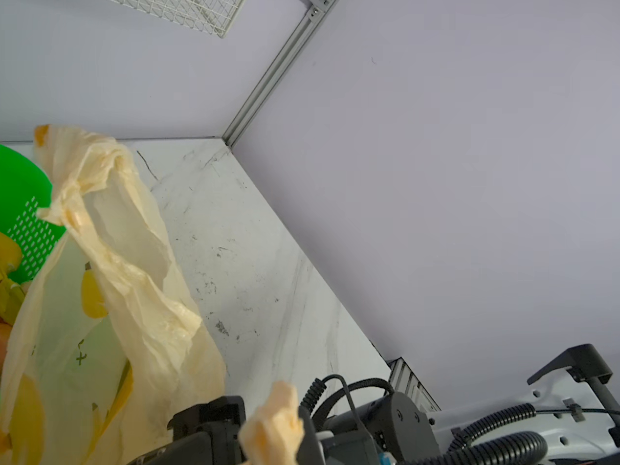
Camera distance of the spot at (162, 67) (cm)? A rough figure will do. 58 cm.
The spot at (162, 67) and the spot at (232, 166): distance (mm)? It's about 288 mm.
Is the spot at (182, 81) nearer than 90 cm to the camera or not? Yes.
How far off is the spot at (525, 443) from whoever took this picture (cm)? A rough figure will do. Estimated at 17 cm.
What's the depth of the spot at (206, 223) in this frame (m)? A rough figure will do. 0.65 m, roughly.
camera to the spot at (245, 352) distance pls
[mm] The spot at (245, 352) sits about 540 mm away.
